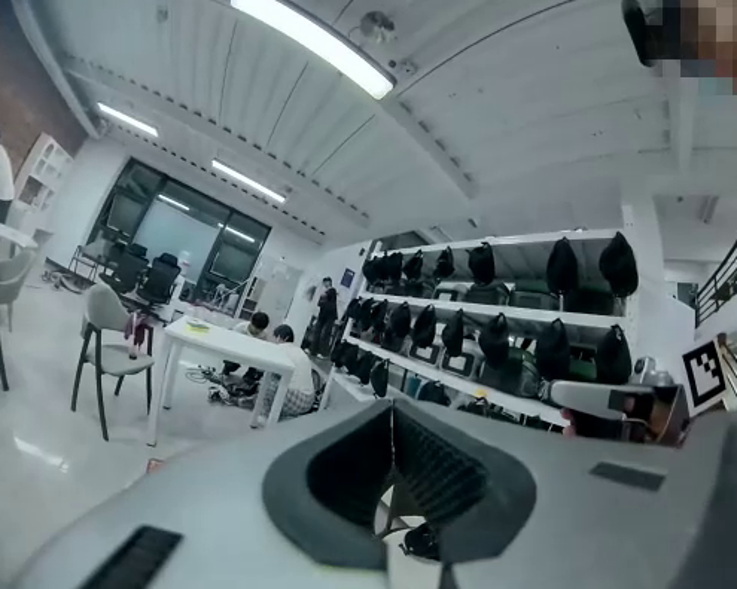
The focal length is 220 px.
the depth at the spot at x=422, y=134? Roughly is fine.
Answer:
1.7m
How far is it from the spot at x=512, y=177 over to the spot at x=380, y=287? Roughly is fine.
Answer:
1.7m
Estimate how far from the lens the spot at x=218, y=421 is. Roughly is fine.
Answer:
1.5m
